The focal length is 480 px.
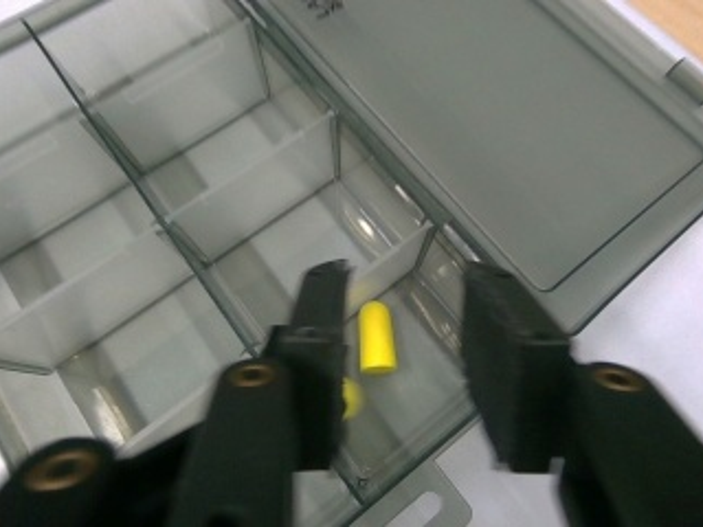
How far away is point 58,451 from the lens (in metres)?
0.058

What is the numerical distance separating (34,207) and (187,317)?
6.6 cm

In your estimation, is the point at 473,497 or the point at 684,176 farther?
the point at 684,176

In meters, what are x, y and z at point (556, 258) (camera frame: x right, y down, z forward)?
(0.075, -0.002, 0.172)

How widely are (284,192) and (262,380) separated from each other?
0.112m

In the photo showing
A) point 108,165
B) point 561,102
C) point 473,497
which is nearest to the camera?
point 473,497

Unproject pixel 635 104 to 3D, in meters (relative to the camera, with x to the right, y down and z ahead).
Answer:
(0.118, -0.066, 0.196)

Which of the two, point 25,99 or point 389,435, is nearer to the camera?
point 389,435

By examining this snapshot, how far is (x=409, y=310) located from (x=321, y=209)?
51 millimetres

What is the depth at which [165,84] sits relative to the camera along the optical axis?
163 mm

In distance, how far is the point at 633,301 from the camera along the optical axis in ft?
0.569

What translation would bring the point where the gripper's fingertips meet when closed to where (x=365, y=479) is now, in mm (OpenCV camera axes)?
(-6, 63, 41)

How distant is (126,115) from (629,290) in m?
0.190

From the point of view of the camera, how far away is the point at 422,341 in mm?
169

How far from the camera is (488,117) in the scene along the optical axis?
194 millimetres

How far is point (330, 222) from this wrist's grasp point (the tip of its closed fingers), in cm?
7.7

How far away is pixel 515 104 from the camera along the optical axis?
0.197 m

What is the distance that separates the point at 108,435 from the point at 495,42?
0.708 feet

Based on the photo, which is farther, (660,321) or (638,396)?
(660,321)

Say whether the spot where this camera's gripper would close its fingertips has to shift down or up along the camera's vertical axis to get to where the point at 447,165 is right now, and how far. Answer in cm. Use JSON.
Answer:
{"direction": "up", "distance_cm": 4.5}

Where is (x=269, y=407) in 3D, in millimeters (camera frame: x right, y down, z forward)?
(-11, 19, 63)

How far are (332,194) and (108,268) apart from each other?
8.4cm

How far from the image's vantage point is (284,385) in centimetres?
6.8

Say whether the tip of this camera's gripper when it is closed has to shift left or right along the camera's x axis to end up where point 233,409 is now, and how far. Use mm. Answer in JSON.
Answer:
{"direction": "left", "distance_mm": 26}

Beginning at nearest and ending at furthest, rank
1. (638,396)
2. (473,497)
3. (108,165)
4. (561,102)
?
(638,396) → (473,497) → (108,165) → (561,102)

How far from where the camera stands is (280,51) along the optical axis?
0.163 meters

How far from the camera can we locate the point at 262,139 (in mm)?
196
